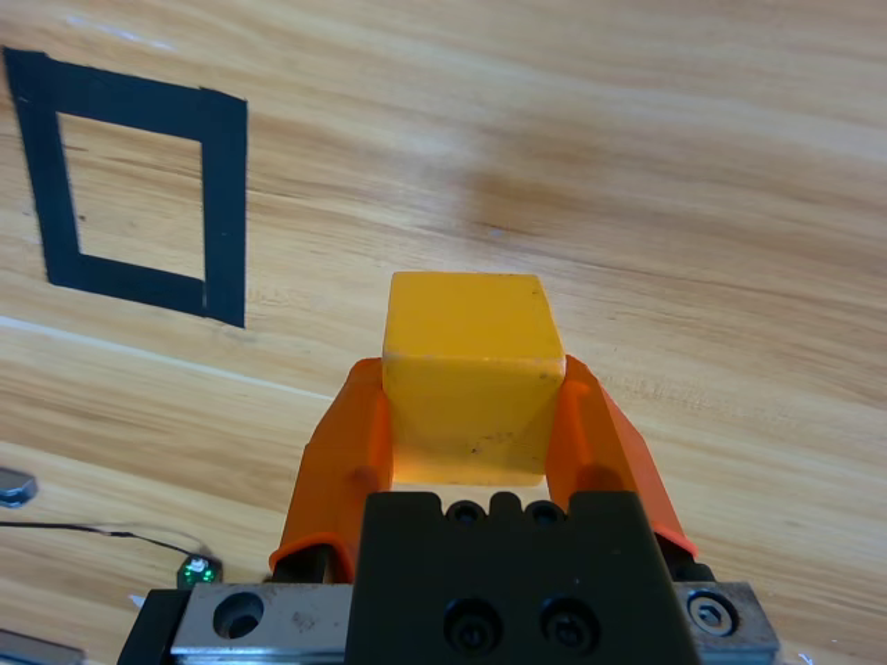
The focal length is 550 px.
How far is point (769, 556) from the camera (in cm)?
27.8
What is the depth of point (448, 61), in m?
0.192
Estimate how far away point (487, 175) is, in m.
0.209
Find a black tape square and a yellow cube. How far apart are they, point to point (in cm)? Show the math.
Black tape square: pixel (47, 86), depth ≈ 21.7 cm
Yellow cube: pixel (473, 352), depth ≈ 12.4 cm
Gap in the image plane ≈ 19.8 cm
Depth gap = 21.7 - 12.4 = 9.3 cm
Straight-line distance = √(gap in the image plane² + depth gap²) = √(19.8² + 9.3²) = 21.9 cm
